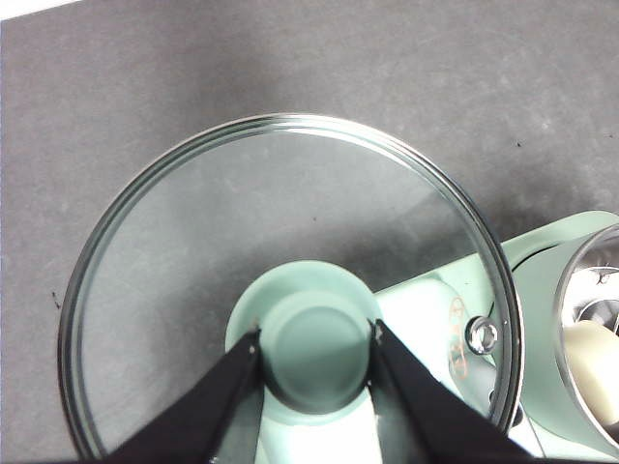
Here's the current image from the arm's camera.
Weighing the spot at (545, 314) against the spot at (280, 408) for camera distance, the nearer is the spot at (280, 408).
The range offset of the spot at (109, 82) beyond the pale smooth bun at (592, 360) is 5.7 in.
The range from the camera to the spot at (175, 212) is 15.6 in.
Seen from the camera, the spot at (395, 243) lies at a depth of 16.2 in.
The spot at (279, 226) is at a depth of 15.9 in.
